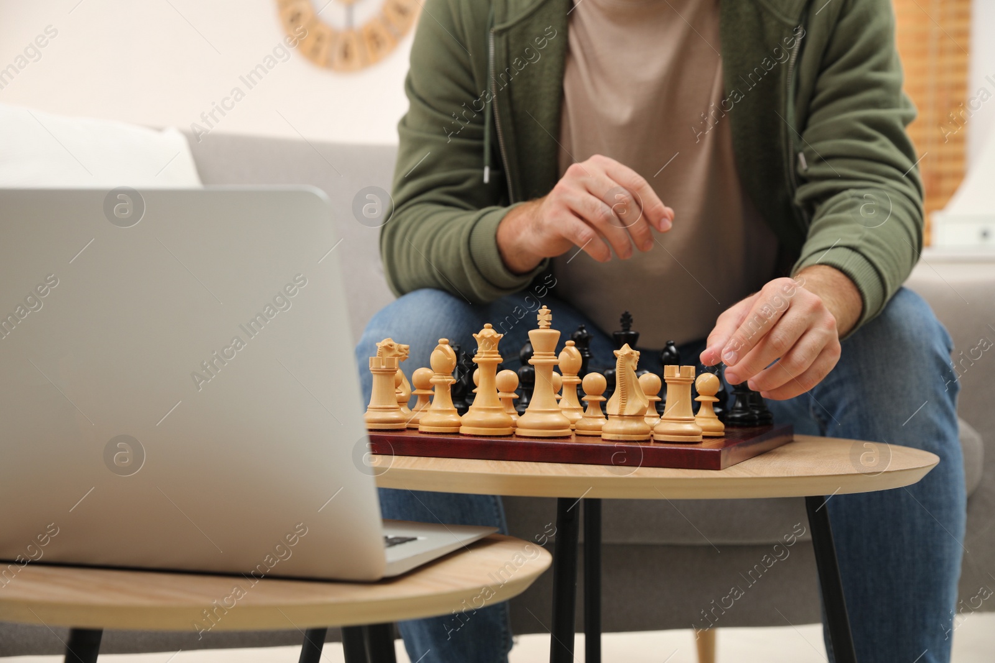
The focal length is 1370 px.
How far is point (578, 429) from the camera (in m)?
1.049
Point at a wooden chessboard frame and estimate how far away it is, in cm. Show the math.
Pixel: (587, 448)
Edge pixels: (372, 445), (787, 442)
Span in pixels = sqrt((787 - 372)^2 + (445 - 442)^2) = 415 px
Physical span: about 30.0 cm
Depth = focal length * physical span / span in pixels = 1370 * 30.0 / 415 = 99.0 cm
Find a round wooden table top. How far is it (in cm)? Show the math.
Pixel: (674, 483)
Edge pixels: (379, 479), (933, 467)
Span in pixels = sqrt((933 - 379)^2 + (479 - 467)^2) = 554 px
Physical span: about 37.6 cm
Depth = focal length * physical span / span in pixels = 1370 * 37.6 / 554 = 93.0 cm
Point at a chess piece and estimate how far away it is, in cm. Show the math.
Pixel: (543, 389)
Edge pixels: (543, 437), (545, 306)
Span in pixels = sqrt((545 - 543)^2 + (437 - 306)^2) = 131 px
Physical span: about 9.9 cm
Depth = focal length * physical span / span in pixels = 1370 * 9.9 / 131 = 103.5 cm
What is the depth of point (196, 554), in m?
0.781
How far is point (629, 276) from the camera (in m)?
1.499
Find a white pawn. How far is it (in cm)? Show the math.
Pixel: (593, 404)
Edge pixels: (589, 434), (596, 373)
Span in pixels = sqrt((596 - 589)^2 + (434 - 373)^2) = 61 px
Physical span: about 4.8 cm
Depth = focal length * physical span / span in pixels = 1370 * 4.8 / 61 = 107.8 cm
